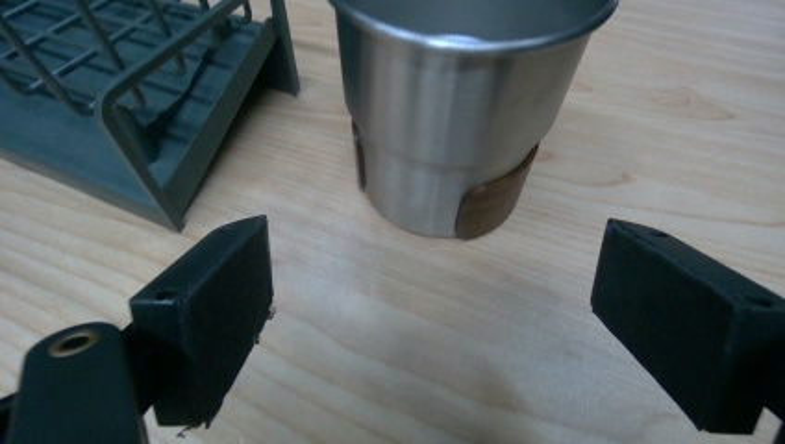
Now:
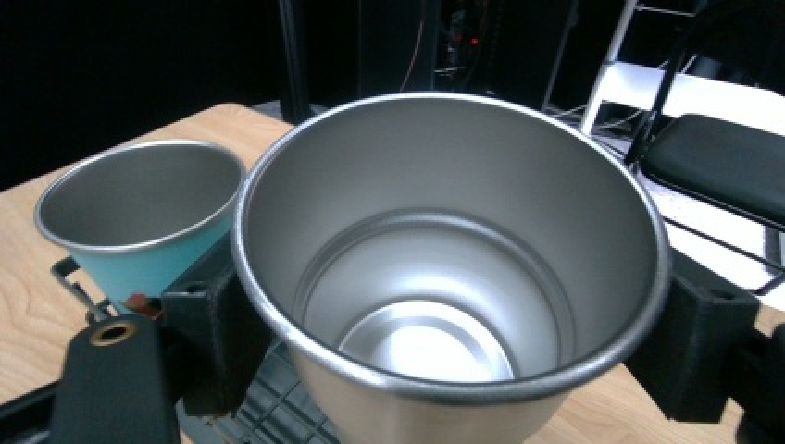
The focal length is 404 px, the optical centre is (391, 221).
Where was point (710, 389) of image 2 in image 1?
on the gripper
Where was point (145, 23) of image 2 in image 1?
out of view
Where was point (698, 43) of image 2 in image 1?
out of view
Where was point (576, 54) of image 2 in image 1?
out of view
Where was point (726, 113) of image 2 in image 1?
out of view
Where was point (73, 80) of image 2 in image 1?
out of view
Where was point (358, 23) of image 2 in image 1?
out of view
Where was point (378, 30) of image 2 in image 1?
out of view
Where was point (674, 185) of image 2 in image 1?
out of view
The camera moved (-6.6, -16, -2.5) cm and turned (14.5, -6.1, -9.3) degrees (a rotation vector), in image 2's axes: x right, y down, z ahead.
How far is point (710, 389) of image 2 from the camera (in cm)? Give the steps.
Same point in image 1: it moves with the camera, so can't triangulate
Depth: about 6.7 cm
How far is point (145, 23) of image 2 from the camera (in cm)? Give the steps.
Same point in image 1: out of view, so can't triangulate
Depth: about 112.2 cm
